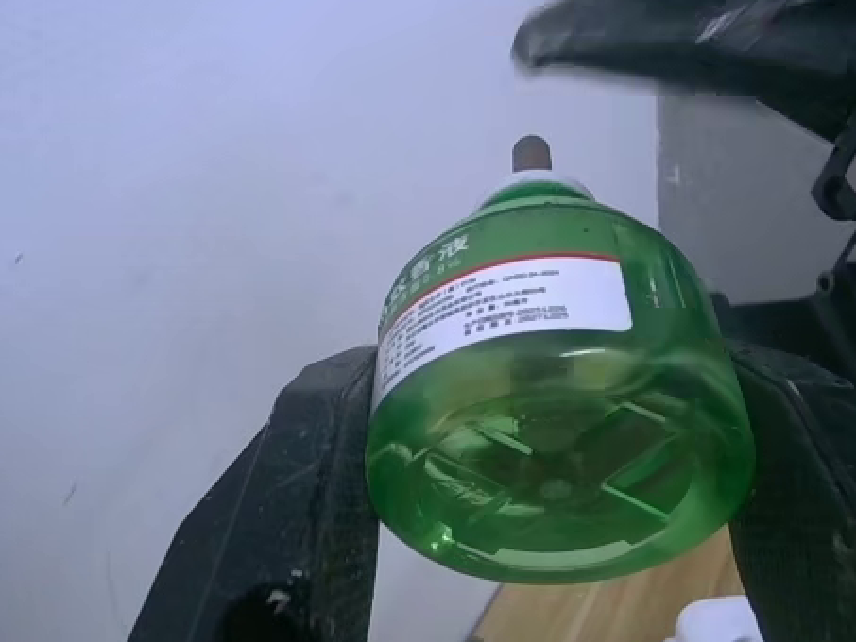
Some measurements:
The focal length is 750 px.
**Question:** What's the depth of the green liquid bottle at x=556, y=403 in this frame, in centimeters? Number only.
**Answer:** 7.0

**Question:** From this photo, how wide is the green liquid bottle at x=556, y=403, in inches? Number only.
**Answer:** 1.8

